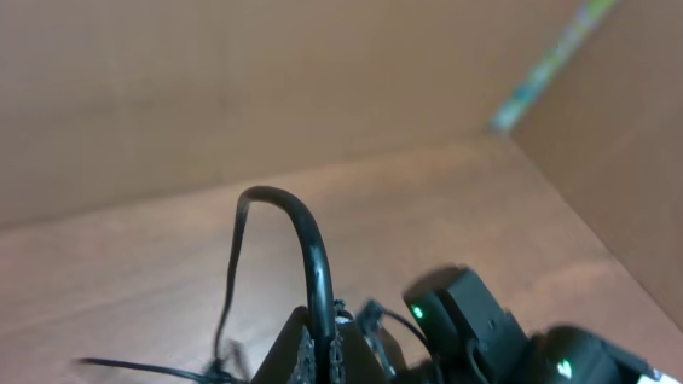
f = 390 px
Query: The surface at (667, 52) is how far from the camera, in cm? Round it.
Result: Approximately 72 centimeters
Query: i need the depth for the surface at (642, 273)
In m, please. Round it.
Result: Approximately 0.83 meters
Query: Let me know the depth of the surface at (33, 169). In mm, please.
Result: Approximately 510 millimeters
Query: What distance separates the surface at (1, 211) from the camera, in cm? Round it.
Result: Approximately 54 centimeters
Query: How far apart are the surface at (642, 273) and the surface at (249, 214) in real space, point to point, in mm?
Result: Approximately 808 millimeters
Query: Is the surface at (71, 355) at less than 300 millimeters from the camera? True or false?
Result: False
